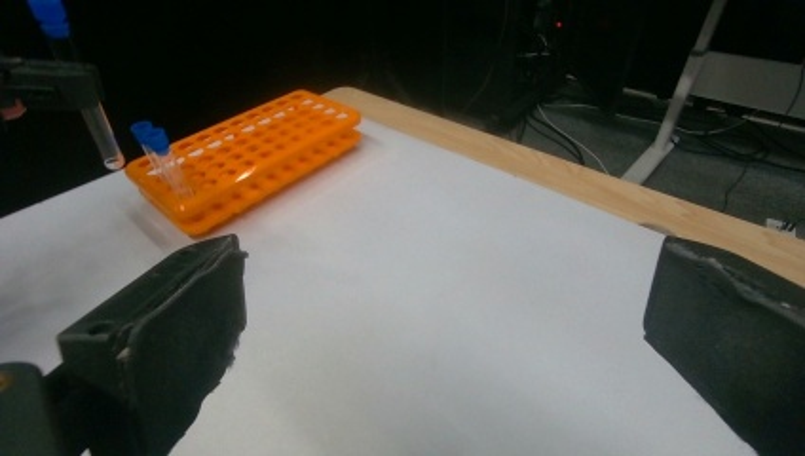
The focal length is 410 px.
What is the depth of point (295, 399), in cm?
28.3
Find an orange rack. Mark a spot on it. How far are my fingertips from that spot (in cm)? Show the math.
Where the fingertips would meet: at (434, 259), depth ≈ 11.2 cm
Orange rack: at (255, 152), depth ≈ 44.0 cm
Ahead = object depth - fingertip depth = 44.0 - 11.2 = 32.8 cm
Right of the fingertips ≈ -16.5 cm
Down from the fingertips ≈ -9.0 cm
Total distance = sqrt(ahead^2 + right^2 + down^2) = sqrt(32.8^2 + (-16.5)^2 + (-9.0)^2) = 37.8 cm
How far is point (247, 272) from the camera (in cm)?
37.4
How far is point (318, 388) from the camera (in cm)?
28.8
